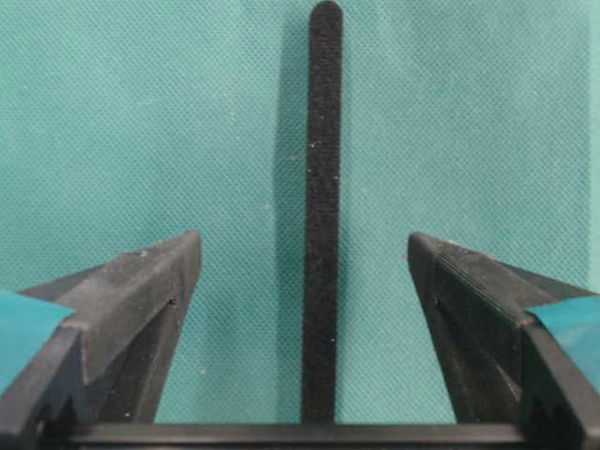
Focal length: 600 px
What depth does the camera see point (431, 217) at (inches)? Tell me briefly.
In this image, the depth of point (431, 217) is roughly 7.3 inches.

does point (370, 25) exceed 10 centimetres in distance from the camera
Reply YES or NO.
YES.

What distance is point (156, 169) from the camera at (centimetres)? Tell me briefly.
The camera sees point (156, 169) at a depth of 18.4 centimetres.

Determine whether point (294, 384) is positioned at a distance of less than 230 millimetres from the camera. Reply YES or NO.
YES.

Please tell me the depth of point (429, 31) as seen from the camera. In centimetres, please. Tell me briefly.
Seen from the camera, point (429, 31) lies at a depth of 19.1 centimetres.

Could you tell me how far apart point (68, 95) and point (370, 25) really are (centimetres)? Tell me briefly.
A string stretched from point (68, 95) to point (370, 25) would measure 9.7 centimetres.

